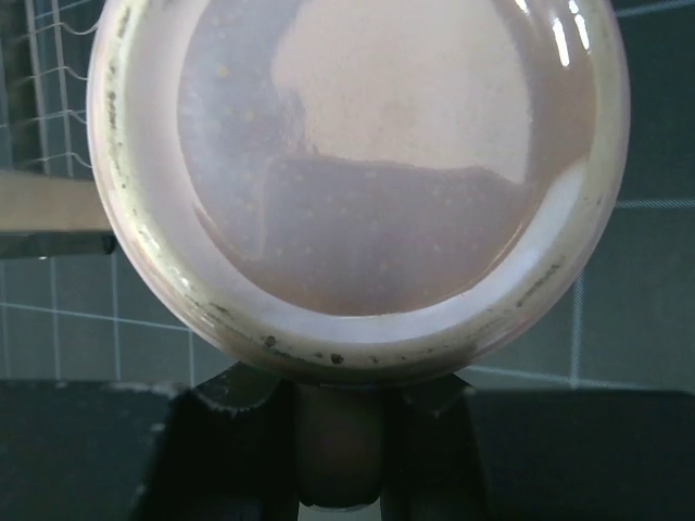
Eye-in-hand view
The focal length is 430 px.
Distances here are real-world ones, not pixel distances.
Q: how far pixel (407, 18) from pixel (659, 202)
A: They're about 22.6 cm apart.
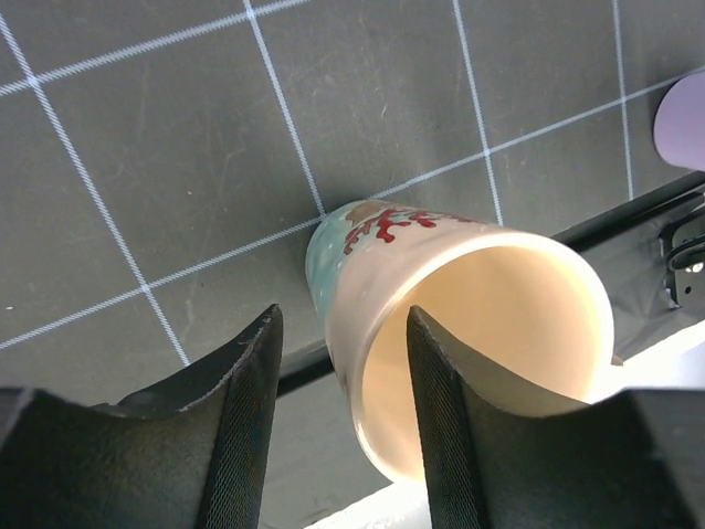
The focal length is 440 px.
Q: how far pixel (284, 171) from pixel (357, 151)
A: They're about 4.2 cm apart.
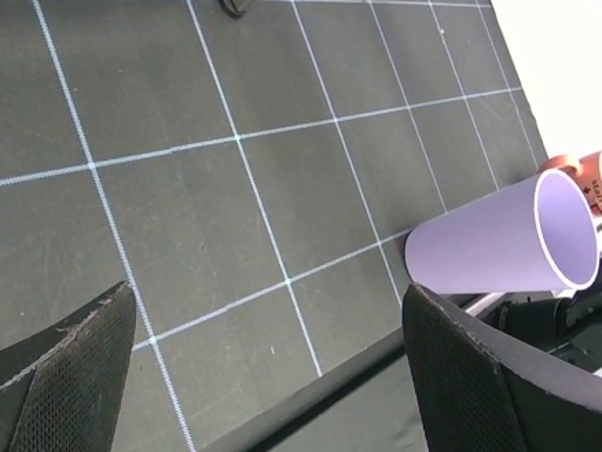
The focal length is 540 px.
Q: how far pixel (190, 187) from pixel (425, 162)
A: They're about 25.5 cm apart.
